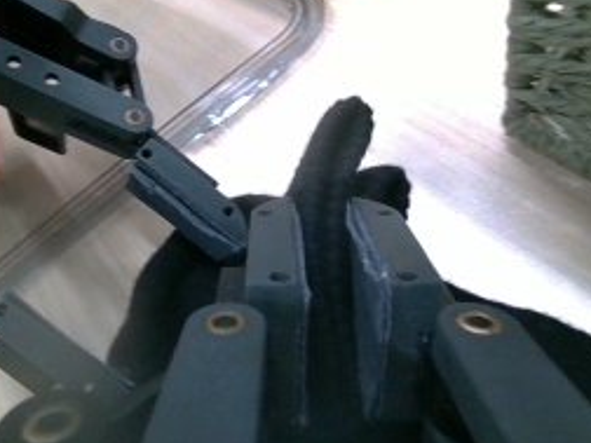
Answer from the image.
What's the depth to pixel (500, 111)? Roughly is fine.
16cm
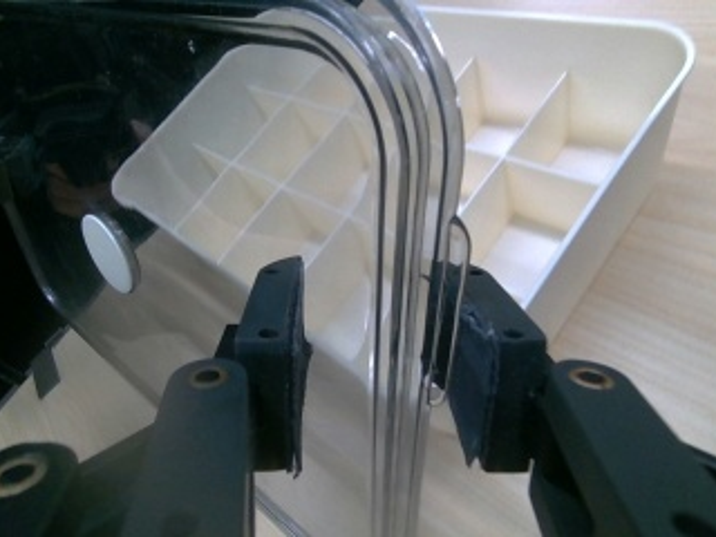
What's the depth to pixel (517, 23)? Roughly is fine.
26cm
